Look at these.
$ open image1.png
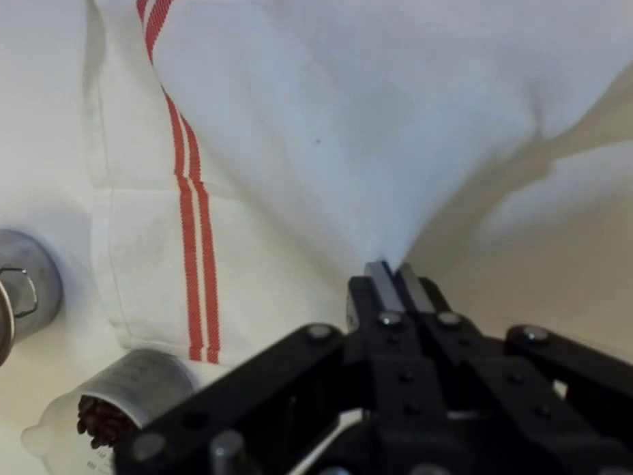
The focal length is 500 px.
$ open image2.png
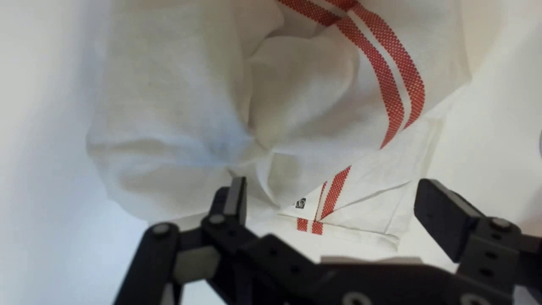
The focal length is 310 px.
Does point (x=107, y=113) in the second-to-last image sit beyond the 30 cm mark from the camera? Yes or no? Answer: yes
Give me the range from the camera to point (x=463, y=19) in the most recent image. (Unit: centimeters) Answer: 23.0 cm
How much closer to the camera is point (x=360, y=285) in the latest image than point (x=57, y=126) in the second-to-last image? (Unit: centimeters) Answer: 28.4 cm
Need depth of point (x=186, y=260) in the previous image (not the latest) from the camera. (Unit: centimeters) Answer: 37.3 cm
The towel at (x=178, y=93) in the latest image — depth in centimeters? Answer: 16.9 cm
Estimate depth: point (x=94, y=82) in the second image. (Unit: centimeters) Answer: 23.8 cm
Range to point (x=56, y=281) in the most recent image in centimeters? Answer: 29.9 cm
